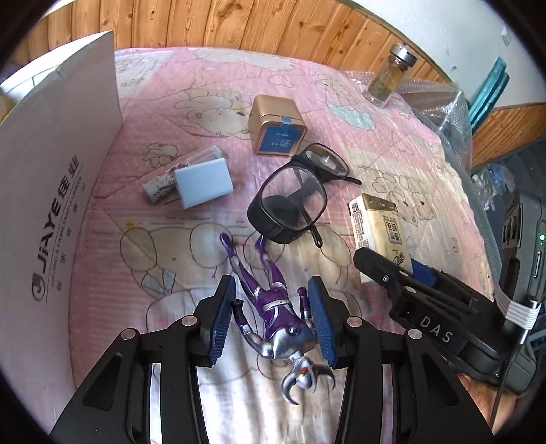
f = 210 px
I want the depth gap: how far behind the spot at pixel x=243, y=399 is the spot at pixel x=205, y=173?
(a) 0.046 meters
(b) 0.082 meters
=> (a)
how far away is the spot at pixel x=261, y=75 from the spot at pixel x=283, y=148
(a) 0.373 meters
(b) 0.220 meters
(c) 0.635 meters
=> (b)
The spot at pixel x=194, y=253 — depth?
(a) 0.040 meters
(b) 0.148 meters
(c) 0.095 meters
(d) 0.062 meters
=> (b)
